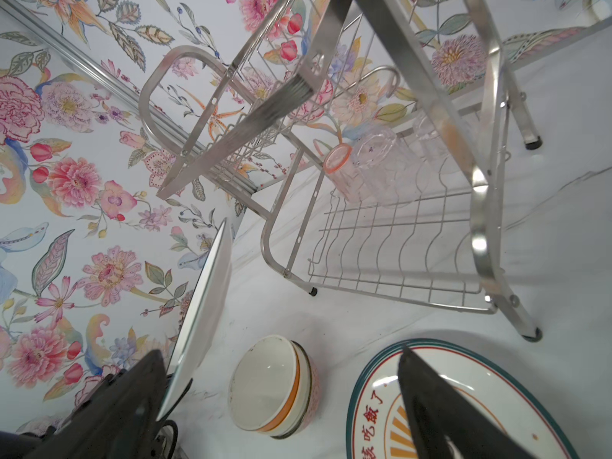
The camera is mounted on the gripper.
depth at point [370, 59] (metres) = 0.53
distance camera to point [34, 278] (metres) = 0.56
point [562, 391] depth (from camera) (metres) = 0.26
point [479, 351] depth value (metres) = 0.31
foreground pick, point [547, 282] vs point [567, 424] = point [567, 424]
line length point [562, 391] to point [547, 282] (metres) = 0.09
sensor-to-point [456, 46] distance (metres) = 0.48
